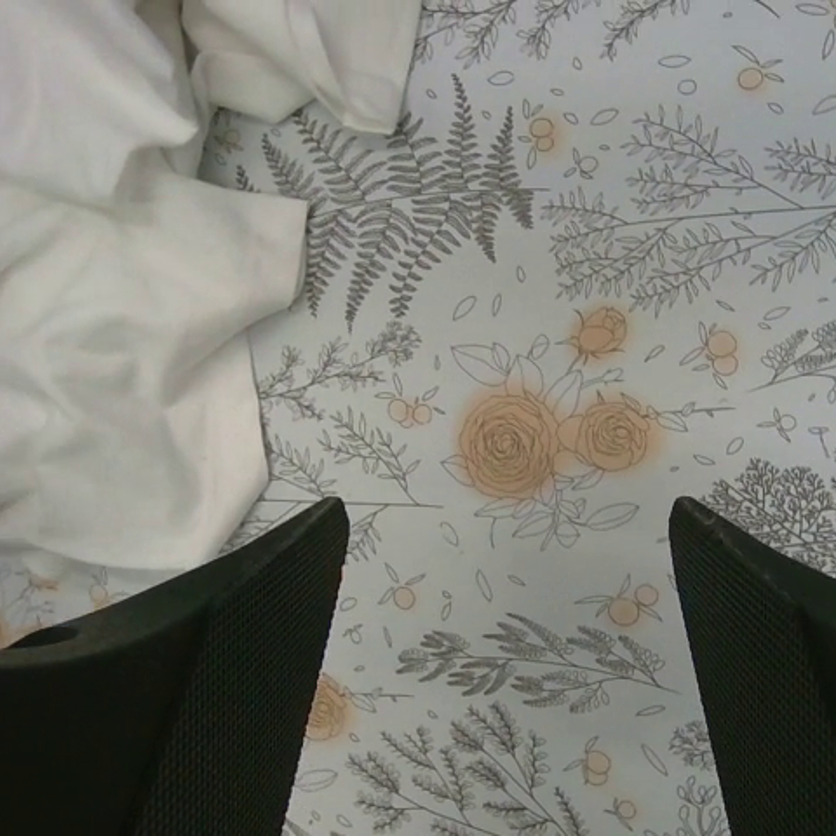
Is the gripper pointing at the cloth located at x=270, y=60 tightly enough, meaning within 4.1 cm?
No.
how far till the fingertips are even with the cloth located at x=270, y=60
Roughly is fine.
Approximately 20 cm.
